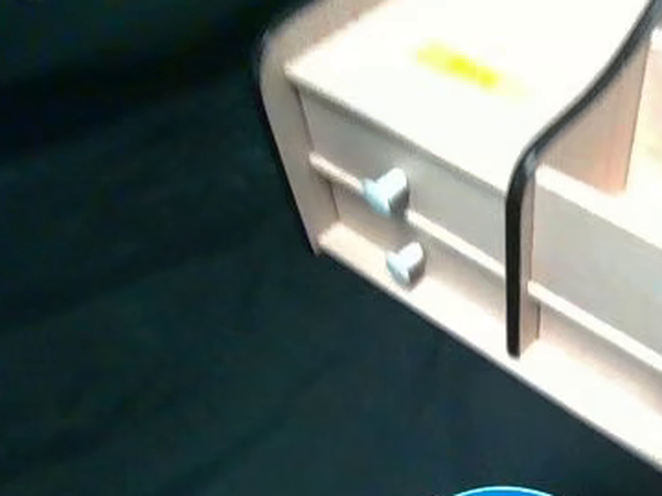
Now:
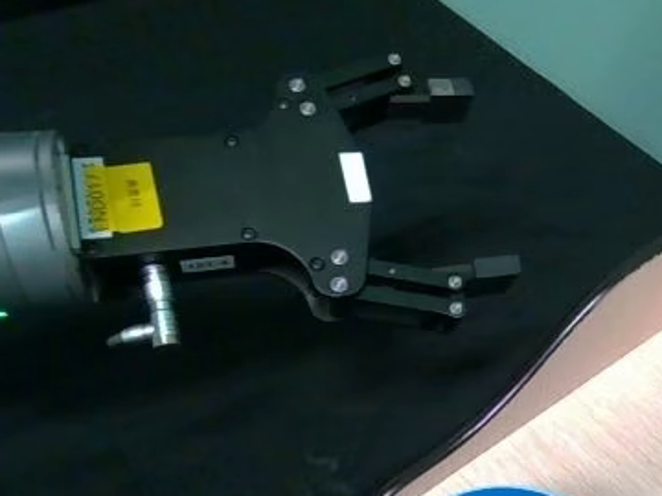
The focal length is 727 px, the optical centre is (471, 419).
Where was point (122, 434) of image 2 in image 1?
[52, 167]
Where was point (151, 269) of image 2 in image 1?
out of view
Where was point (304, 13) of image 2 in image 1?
out of view
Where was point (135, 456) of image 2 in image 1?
[67, 180]
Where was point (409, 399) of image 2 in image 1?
hidden
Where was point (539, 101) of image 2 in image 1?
out of view
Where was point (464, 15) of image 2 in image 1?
out of view
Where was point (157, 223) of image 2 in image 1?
out of view
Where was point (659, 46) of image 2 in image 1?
out of view
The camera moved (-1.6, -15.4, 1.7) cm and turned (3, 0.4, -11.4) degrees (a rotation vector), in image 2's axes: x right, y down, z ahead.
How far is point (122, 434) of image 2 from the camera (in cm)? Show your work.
In image 1: (52, 167)
Lens distortion: small
Corrected for the turn = (52, 167) rotated by (-3, -0.4, 11.4) degrees = (107, 131)
Disparity in y = 131 - 434 = -303 px
Pixels from centre = 131 - 419 = -288 px
Depth = (focal length * move down - pixels from centre * move ahead) / disparity = (727 * (-15.4) - (-288) * 1.7) / (-303) = (-11195.8 - (-489.6)) / (-303) = -10706.2 / (-303) = 35.3 cm
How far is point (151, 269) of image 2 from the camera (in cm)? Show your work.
In image 1: out of view, so can't triangulate
Estimated depth: about 24.0 cm
